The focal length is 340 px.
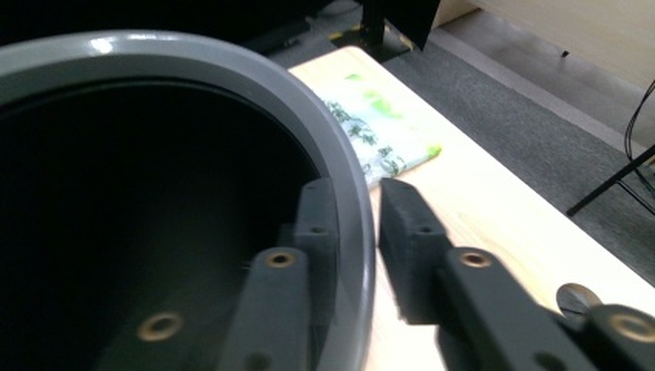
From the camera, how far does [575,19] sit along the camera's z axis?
1.244 m

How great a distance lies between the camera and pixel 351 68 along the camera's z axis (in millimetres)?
619

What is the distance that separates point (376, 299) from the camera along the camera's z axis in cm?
37.6

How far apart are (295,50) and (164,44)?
166.3 cm

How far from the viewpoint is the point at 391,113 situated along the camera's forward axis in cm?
52.8

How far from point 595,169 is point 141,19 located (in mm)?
1781

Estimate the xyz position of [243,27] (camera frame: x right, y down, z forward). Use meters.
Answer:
(-0.372, -0.701, 1.491)

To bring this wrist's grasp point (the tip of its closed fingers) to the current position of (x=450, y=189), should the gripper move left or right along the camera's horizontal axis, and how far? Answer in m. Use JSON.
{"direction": "right", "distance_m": 0.161}

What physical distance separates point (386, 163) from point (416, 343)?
0.748ft

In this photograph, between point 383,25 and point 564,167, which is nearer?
point 564,167

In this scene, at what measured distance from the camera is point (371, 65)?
0.624m

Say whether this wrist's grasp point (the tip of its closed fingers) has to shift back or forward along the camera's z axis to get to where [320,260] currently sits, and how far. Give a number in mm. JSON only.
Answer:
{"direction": "back", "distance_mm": 35}

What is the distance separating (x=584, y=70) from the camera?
1.609 meters

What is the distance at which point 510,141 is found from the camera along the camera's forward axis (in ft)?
4.463

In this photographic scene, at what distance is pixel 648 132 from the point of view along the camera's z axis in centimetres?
129.5

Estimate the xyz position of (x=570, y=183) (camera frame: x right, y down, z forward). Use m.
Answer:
(0.905, -0.004, 1.234)

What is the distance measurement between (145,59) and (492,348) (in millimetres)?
189

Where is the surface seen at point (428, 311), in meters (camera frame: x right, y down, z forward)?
(0.024, 0.030, 0.080)

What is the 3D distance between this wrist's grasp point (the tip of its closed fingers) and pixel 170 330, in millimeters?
68

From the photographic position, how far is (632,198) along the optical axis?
3.914 feet

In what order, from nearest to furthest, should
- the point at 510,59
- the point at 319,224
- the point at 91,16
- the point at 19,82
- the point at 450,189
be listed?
the point at 319,224 → the point at 19,82 → the point at 450,189 → the point at 91,16 → the point at 510,59

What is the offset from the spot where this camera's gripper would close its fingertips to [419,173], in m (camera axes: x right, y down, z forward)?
(0.122, -0.021, 0.364)

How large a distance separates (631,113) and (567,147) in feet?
1.266

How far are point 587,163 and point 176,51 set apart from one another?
1560 millimetres

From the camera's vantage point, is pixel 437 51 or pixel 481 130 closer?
pixel 481 130

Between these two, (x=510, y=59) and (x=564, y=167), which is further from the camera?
(x=510, y=59)

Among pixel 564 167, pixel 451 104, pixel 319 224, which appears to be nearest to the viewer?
pixel 319 224
